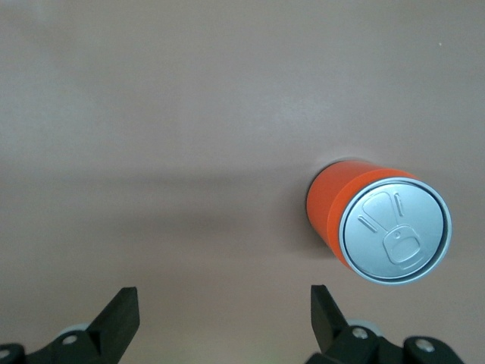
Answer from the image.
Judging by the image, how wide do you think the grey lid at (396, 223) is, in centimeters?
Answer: 16.4 cm
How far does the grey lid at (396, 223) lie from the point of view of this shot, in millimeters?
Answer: 429 mm
